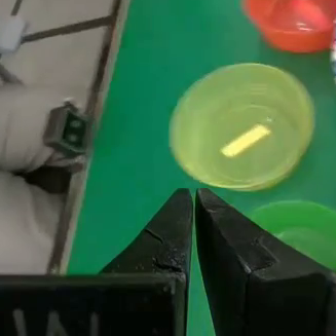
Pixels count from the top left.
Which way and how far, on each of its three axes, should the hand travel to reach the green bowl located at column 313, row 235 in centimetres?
right 10.9, down 10.7, forward 13.8
